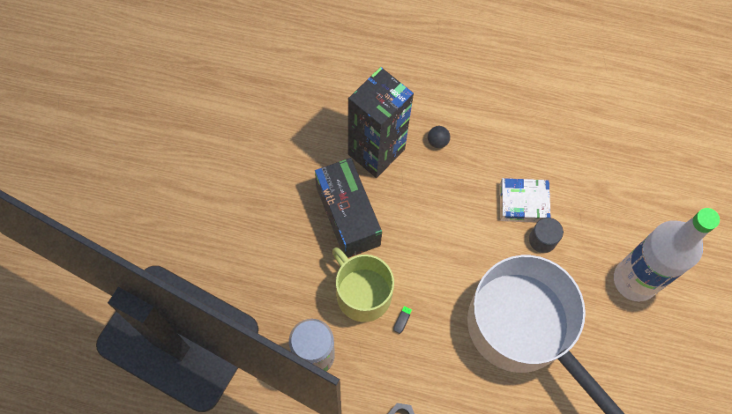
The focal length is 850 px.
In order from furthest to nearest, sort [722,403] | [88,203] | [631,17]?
[631,17]
[88,203]
[722,403]

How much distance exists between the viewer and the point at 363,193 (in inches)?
53.92

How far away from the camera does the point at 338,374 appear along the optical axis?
52.85 inches

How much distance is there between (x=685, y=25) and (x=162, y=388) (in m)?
1.142

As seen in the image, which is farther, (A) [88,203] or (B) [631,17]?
(B) [631,17]

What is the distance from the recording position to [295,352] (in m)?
1.231

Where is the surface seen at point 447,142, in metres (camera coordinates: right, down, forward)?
(0.141, -0.112, 1.460)

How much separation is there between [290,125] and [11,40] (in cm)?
54.0

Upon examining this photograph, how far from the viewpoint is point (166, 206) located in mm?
1436

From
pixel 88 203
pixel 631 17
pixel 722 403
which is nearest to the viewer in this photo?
pixel 722 403

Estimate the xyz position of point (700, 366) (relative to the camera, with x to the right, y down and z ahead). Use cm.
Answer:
(53.9, 25.8, 135.9)

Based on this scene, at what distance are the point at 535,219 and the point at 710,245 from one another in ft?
0.987

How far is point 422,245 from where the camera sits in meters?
1.421

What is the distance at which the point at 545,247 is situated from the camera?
139.4cm

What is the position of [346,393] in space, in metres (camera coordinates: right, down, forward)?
(-0.031, 0.294, 1.332)

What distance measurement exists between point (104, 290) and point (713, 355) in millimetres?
963

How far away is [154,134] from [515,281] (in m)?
0.672

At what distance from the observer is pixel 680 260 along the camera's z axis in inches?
47.49

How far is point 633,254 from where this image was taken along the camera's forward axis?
4.315 feet

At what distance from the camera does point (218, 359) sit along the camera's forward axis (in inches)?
52.63

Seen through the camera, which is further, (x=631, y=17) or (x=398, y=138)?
(x=631, y=17)

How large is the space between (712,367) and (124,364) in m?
0.937
